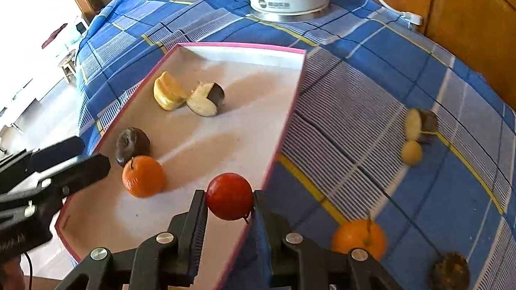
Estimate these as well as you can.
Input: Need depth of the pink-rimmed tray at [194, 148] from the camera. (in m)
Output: About 0.220 m from the camera.
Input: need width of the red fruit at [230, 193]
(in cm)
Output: Roughly 2.4 cm.
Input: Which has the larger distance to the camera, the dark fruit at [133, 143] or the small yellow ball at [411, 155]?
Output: The dark fruit, by depth.
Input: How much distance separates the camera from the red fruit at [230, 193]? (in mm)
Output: It's 109 mm away.
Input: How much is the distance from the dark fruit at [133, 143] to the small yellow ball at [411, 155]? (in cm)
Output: They're about 27.3 cm apart.
